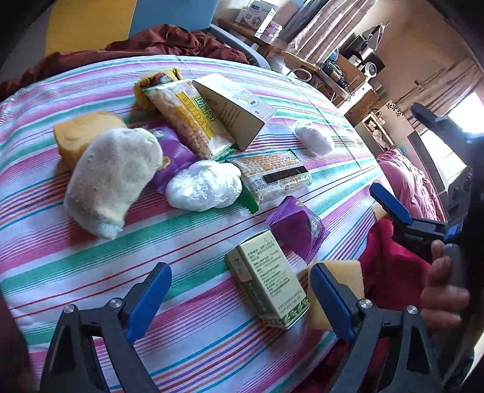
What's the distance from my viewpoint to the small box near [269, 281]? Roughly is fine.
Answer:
Looks like 12 centimetres.
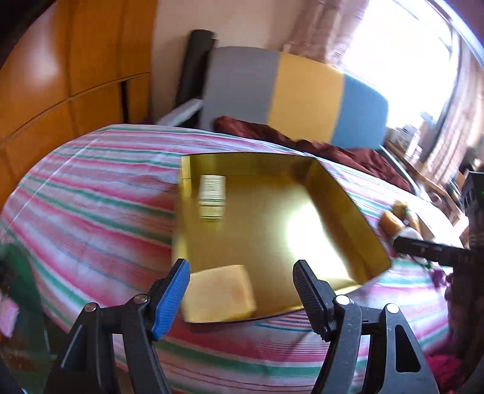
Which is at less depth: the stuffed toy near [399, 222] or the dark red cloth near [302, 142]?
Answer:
The stuffed toy, I think.
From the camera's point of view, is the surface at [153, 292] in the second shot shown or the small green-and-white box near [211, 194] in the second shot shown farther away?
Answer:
I'd go with the small green-and-white box near [211, 194] in the second shot shown.
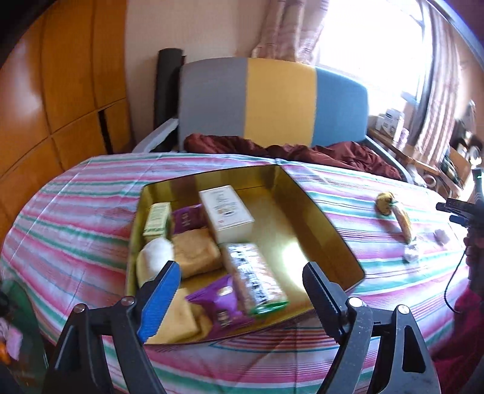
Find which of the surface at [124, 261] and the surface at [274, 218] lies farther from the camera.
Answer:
the surface at [274, 218]
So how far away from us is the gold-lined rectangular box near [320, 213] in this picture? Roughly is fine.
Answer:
Maybe 27 centimetres.
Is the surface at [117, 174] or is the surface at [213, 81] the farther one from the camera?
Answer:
The surface at [213, 81].
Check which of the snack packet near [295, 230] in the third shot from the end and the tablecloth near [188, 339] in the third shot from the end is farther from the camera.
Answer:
The snack packet is the more distant one.
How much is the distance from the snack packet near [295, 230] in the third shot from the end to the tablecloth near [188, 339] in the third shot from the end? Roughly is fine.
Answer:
It's about 13 centimetres.
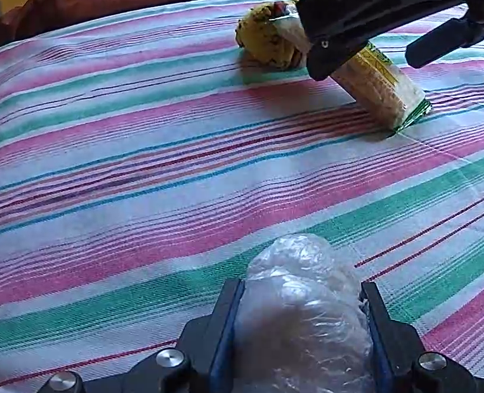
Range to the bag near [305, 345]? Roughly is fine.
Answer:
Somewhere near 8 centimetres.
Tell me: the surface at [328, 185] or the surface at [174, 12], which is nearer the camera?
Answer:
Should be the surface at [328, 185].
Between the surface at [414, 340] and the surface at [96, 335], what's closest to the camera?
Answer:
The surface at [414, 340] is the nearer one.
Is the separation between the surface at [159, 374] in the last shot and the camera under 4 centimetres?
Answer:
No
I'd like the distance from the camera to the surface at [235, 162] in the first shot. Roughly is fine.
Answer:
The surface at [235, 162] in the first shot sits about 18 centimetres away.
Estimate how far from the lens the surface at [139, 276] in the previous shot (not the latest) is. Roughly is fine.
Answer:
About 19 centimetres.
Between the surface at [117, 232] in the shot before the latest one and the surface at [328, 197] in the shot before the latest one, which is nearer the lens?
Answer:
The surface at [117, 232] in the shot before the latest one, I think.
